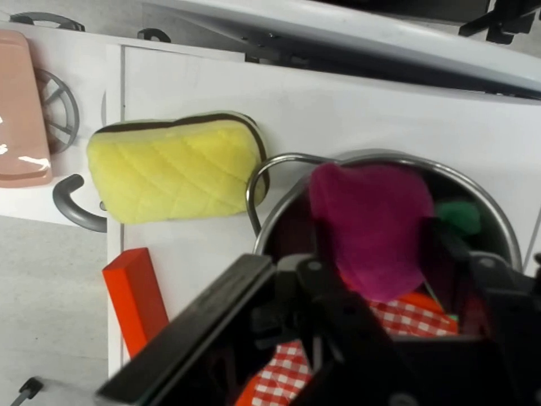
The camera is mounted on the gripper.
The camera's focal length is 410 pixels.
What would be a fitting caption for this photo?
A robot gripper reaches over a metal pot holding colorful soft items, next to a yellow quilted pouch.

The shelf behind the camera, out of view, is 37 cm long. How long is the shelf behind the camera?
37 cm

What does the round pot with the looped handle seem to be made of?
It seems to be made of shiny metal, such as stainless steel.

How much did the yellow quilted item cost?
Can't tell from the photo.

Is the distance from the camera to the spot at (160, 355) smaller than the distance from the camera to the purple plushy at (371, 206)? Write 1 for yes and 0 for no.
1

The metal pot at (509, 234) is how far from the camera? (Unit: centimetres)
16.6 cm

